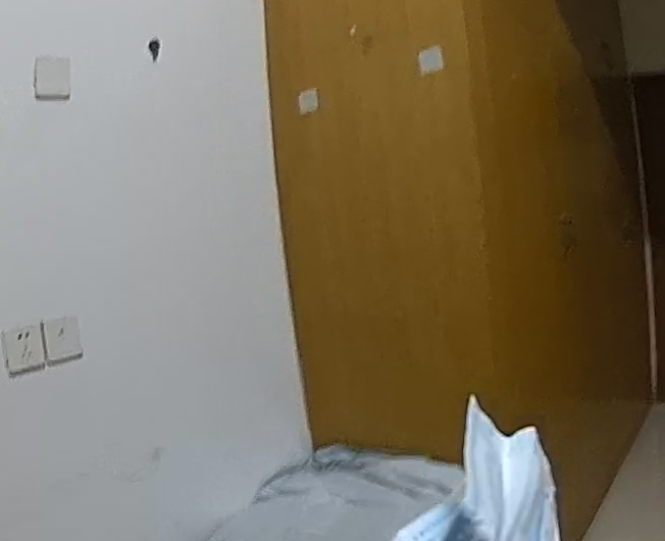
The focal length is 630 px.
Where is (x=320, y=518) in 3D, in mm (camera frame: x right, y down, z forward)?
(-37, 554, 1341)

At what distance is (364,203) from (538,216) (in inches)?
20.35

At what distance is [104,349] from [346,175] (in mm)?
734

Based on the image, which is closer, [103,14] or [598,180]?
[103,14]

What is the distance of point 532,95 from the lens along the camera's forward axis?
5.773 ft

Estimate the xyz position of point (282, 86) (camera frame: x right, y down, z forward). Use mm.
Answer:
(-153, -517, 1701)

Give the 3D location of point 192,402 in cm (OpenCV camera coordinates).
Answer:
(-33.1, 29.3, 141.1)

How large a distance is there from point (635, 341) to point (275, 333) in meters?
2.18

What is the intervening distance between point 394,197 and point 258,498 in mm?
824

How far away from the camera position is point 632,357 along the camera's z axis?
291.6 cm

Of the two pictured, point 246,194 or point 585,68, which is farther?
point 585,68

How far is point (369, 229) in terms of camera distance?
1.57 meters

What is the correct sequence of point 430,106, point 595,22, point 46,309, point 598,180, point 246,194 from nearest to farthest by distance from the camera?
point 46,309, point 430,106, point 246,194, point 598,180, point 595,22

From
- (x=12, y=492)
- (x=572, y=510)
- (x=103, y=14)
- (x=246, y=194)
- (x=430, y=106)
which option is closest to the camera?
(x=12, y=492)

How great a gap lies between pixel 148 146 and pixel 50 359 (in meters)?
0.52

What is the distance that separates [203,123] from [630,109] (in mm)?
2815

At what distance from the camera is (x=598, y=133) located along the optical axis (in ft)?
8.27

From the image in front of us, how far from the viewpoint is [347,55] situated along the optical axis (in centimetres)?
157.2

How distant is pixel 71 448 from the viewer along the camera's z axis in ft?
3.73

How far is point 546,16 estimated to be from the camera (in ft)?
6.45

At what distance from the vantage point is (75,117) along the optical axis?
122.7 centimetres

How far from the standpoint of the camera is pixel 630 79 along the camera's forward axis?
3.44 metres

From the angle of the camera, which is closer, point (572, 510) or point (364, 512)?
point (364, 512)
